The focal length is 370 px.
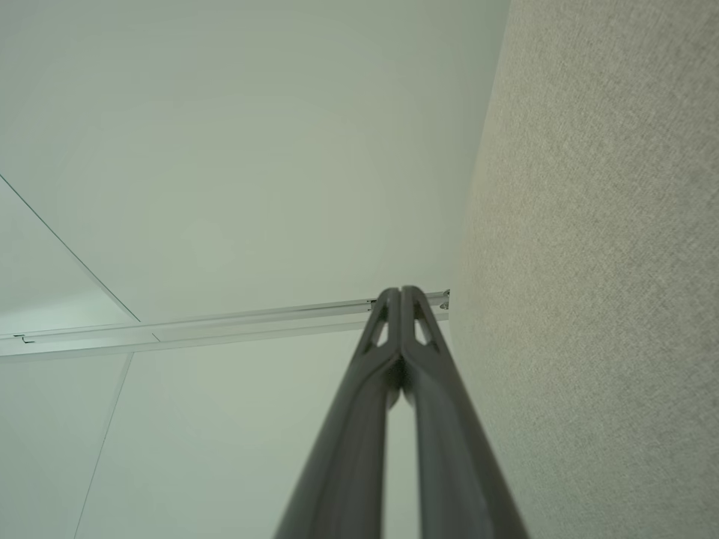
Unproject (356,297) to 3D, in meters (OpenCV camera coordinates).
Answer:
(-0.011, 0.094, 1.241)

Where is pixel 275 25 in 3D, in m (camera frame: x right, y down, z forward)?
(-0.143, -0.413, 0.624)

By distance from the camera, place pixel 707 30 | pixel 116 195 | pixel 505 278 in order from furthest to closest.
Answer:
pixel 116 195 → pixel 505 278 → pixel 707 30

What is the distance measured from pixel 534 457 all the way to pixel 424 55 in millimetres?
657

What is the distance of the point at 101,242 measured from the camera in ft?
3.242

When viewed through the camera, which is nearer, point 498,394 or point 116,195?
point 498,394

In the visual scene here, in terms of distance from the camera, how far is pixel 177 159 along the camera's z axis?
2.725 feet

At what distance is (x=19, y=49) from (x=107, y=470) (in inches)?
36.93

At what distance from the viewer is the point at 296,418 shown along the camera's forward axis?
39.12 inches

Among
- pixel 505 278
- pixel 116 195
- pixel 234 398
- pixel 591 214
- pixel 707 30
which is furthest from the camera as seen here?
pixel 234 398

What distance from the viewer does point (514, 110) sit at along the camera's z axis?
310 mm

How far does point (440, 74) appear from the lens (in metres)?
0.687

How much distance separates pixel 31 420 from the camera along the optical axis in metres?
1.054

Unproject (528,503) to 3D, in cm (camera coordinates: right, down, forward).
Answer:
(16.4, 22.8, 34.3)

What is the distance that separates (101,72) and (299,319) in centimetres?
80.9

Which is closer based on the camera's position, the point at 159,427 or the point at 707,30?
the point at 707,30

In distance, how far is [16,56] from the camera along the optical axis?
65.7 cm

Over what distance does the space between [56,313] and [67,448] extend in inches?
17.24

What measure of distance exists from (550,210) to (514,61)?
0.147 m

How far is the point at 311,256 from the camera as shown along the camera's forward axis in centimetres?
108.5

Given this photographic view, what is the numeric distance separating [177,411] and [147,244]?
1.521 feet

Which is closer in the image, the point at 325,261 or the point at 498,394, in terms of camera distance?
the point at 498,394

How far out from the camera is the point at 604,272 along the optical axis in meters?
0.206
